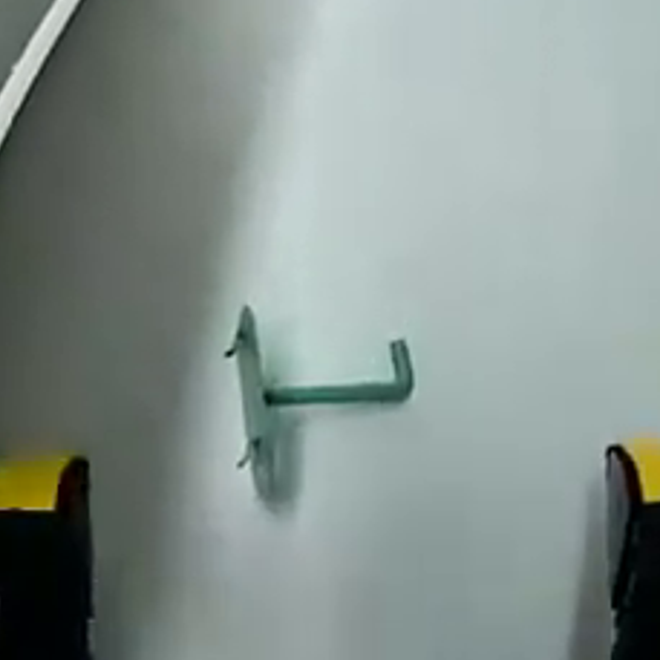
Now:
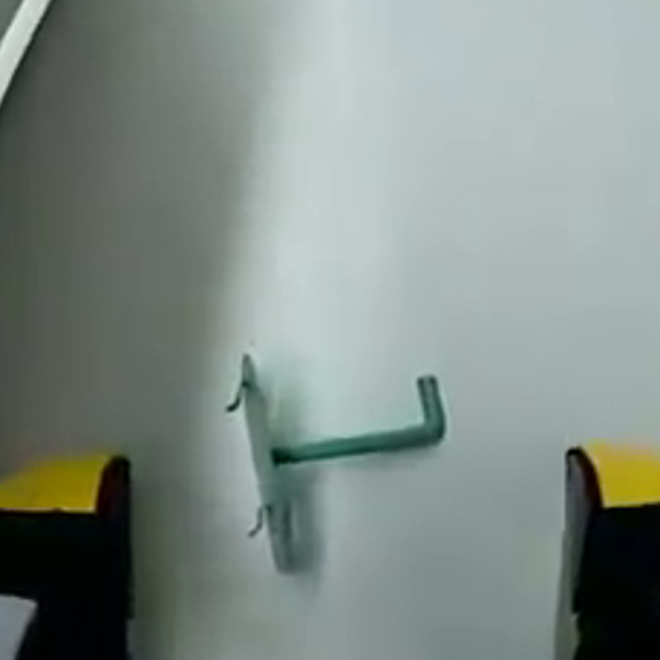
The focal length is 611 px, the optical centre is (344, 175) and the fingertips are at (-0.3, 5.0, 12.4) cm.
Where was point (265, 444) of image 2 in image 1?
[256, 386]
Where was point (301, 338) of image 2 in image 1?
[291, 302]
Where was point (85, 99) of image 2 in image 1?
[87, 129]
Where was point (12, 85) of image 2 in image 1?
[17, 119]
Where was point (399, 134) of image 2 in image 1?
[387, 138]
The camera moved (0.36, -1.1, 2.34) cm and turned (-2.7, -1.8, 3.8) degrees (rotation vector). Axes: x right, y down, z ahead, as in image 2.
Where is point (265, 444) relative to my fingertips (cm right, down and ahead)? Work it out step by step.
Same point in image 1: (256, 386)
Lens distortion: too large to triangulate
Estimated depth ≈ 11.4 cm
Right of the camera ≈ -1.6 cm
Down from the camera ≈ 5.4 cm
From the fingertips = (right, down, depth) - fingertips = (-1.6, 5.4, 11.4) - (-0.3, 5.0, 12.4) = (-1.3, 0.4, -1.0) cm
Would the fingertips close on that exact spot? yes
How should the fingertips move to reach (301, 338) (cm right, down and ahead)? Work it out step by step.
Same point in image 1: (291, 302)
Lens distortion: small
Corrected for the turn = (291, 302) rotated by (2.7, 1.8, -3.8) degrees = (318, 275)
Shift in y = 275 - 338 = -63 px
Pixels from centre = 275 - 175 = 100 px
Depth = (focal length · move down - pixels from centre · move ahead) / shift = (611 · (-1.1) - 100 · 2.34) / (-63) = (-672.1 - 234) / (-63) = -906.1 / (-63) = 14.4 cm
Right of the camera = (x - centre x) · depth / focal length = (301 - 344) · 14.4 / 611 = -1.0 cm
Down from the camera = (y - centre y) · depth / focal length = (338 - 175) · 14.4 / 611 = 3.8 cm
From the fingertips = (right, down, depth) - fingertips = (-1.0, 3.8, 14.4) - (-0.3, 5.0, 12.4) = (-0.7, -1.2, 2.0) cm
Would the fingertips close on that exact spot? no
